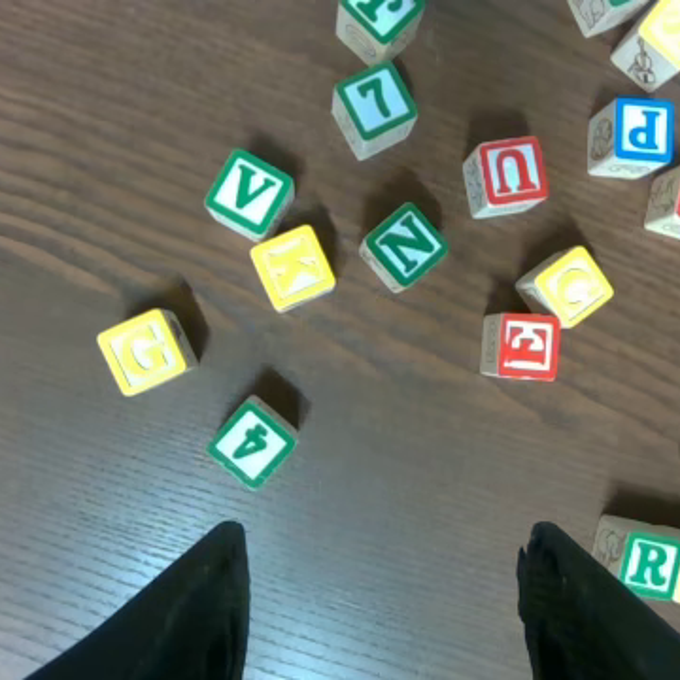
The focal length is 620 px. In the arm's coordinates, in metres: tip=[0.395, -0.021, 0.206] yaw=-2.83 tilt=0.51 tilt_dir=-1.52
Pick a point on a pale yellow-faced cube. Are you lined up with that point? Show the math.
Pale yellow-faced cube: at (567, 289)
Spot straight below the gripper: (318, 421)
Error right in the image ≈ 0.115 m
Error up in the image ≈ 0.065 m
Image right, in the arm's axes = (cos(yaw), sin(yaw)) = (cos(-2.83), sin(-2.83)) = (-0.952, -0.307)
Image up, in the arm's axes = (-sin(yaw), cos(yaw)) = (0.307, -0.952)
Move = error right * image right + error up * image up = 0.115 * (-0.952, -0.307) + 0.065 * (0.307, -0.952) = (-0.090, -0.097) m
Target = tip + move = (0.395, -0.021) + (-0.090, -0.097) = (0.305, -0.118) m
Distance to move = sqrt((-0.090)^2 + (-0.097)^2) = 0.132 m
Lined up (within 0.02 m)? 0.132 >= 0.02, so no
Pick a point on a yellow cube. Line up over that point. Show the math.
Yellow cube: at (289, 257)
Spot straight below the gripper: (318, 421)
Error right in the image ≈ -0.014 m
Error up in the image ≈ 0.076 m
Image right, in the arm's axes = (cos(yaw), sin(yaw)) = (cos(-2.83), sin(-2.83)) = (-0.952, -0.307)
Image up, in the arm's axes = (-sin(yaw), cos(yaw)) = (0.307, -0.952)
Move = error right * image right + error up * image up = -0.014 * (-0.952, -0.307) + 0.076 * (0.307, -0.952) = (0.037, -0.068) m
Target = tip + move = (0.395, -0.021) + (0.037, -0.068) = (0.432, -0.089) m
Distance to move = sqrt(0.037^2 + (-0.068)^2) = 0.077 m
Already lined up (within 0.02 m)? 0.077 >= 0.02, so no
